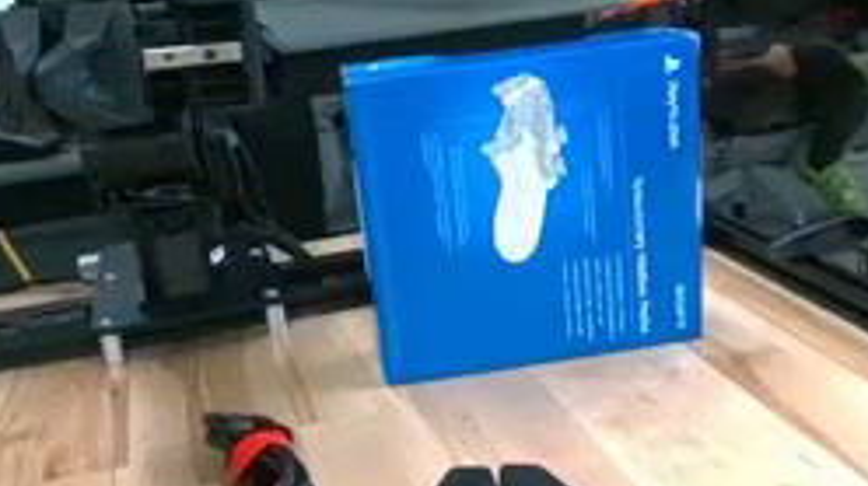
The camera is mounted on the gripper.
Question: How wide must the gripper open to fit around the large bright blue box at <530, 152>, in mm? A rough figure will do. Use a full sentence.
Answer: The real-world width of the large bright blue box at <530, 152> is close to 184 millimetres.

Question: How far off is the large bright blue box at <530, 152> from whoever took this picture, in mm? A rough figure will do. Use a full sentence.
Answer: In this image, the depth of the large bright blue box at <530, 152> is roughly 595 millimetres.

